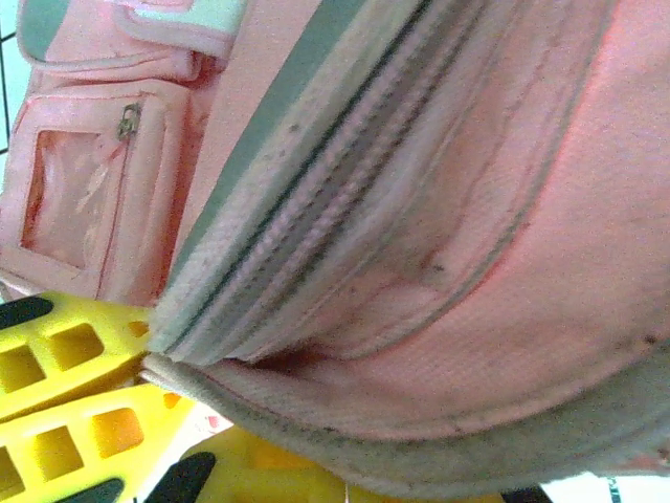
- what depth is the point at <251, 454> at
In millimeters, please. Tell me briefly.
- Around 66 mm.
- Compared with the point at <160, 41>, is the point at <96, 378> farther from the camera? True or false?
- False
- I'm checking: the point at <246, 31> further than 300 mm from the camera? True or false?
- False
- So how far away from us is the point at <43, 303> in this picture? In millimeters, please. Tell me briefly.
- 104 mm or so.
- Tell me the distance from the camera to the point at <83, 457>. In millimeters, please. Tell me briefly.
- 94 mm or so.
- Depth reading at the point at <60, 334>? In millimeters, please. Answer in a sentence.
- It's roughly 103 mm from the lens.
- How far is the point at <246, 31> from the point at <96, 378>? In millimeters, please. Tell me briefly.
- About 140 mm apart.
